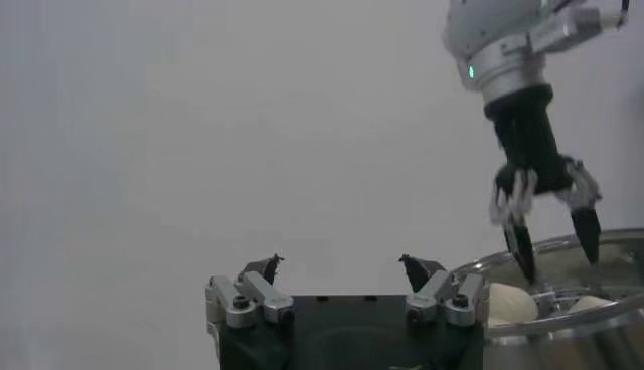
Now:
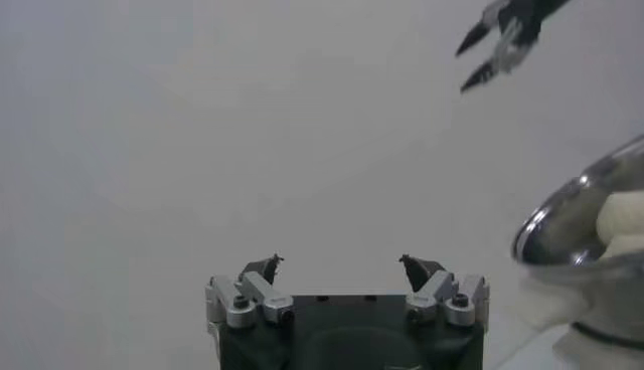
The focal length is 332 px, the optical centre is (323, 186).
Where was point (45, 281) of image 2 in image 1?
out of view
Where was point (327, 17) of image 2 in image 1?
[332, 53]
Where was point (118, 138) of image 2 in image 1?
[100, 85]
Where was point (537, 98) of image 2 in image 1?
[477, 185]
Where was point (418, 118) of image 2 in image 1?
[378, 167]
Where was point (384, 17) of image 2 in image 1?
[380, 72]
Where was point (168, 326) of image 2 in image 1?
[85, 278]
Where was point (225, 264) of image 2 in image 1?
[163, 237]
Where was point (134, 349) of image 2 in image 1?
[40, 290]
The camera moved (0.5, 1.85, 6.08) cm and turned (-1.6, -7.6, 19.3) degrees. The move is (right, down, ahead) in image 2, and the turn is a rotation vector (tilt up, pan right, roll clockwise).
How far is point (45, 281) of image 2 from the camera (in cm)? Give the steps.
In image 1: out of view, so can't triangulate
Estimated depth ≈ 63.9 cm
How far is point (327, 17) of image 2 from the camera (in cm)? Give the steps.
In image 1: (332, 53)
Lens distortion: small
Corrected for the turn = (332, 53) rotated by (1.6, 7.6, -19.3) degrees = (329, 39)
Shift in y = 39 - 17 = 22 px
Pixels from centre = 39 - 186 = -147 px
Depth = (focal length × move down - pixels from centre × move ahead) / shift = (332 × 1.85 - (-147) × 6.08) / 22 = (614.2 - (-893.76)) / 22 = 1507.96 / 22 = 68.5 cm
